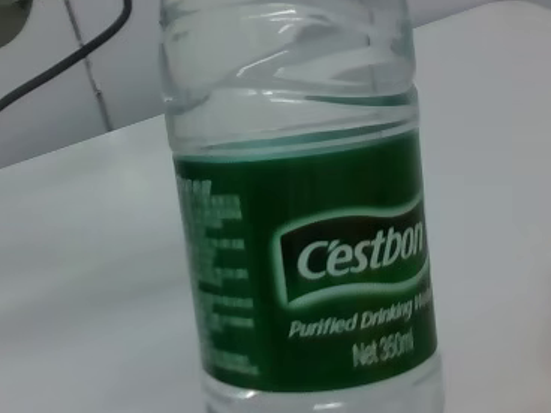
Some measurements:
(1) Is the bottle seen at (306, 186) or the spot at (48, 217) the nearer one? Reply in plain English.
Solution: The bottle seen at (306, 186) is in front.
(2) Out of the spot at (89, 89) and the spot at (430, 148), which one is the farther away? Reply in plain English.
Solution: Probably the spot at (89, 89).
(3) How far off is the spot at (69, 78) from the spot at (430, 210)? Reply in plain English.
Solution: About 34.4 centimeters apart.
